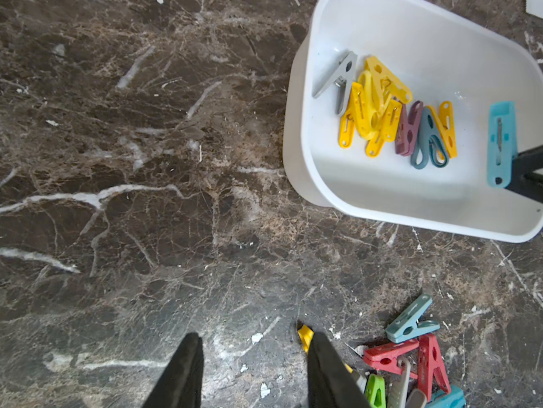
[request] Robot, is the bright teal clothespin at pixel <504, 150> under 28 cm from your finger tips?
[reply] yes
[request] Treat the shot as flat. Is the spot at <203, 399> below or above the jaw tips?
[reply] below
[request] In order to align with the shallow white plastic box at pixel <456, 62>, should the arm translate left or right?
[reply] right
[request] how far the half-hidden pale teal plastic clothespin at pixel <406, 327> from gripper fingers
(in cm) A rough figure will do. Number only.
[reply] 22
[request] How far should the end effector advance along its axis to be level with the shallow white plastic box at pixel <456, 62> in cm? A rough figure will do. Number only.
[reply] 23
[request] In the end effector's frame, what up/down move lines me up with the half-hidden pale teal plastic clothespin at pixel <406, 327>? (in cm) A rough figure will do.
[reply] 13 down
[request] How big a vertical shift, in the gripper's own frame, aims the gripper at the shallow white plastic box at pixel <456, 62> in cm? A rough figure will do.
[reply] 7 up
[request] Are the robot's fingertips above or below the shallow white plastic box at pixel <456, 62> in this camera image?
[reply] below
